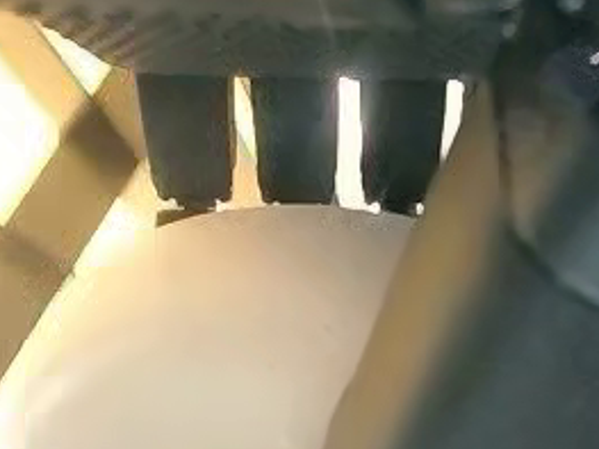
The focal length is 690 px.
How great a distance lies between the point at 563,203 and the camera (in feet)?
0.17

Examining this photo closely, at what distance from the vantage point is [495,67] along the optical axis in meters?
0.06

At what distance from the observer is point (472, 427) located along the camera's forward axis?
0.06 metres

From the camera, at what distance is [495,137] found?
0.06 metres

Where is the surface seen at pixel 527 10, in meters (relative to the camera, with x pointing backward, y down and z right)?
(-0.058, -0.018, 0.019)

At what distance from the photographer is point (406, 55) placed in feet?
0.22

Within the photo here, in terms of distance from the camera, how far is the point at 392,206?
0.12m

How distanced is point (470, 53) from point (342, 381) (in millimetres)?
48

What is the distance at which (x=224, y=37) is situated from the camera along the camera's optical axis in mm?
69

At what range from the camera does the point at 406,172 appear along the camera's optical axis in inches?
4.66

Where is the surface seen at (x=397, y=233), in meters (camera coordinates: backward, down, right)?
(-0.102, 0.002, 0.015)

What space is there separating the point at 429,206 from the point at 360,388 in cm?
2.2

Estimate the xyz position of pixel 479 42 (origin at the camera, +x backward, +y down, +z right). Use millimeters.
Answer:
(-64, -16, 17)

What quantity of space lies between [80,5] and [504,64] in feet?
0.12

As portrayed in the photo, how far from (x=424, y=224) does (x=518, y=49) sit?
0.058ft

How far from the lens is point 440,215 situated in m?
0.06
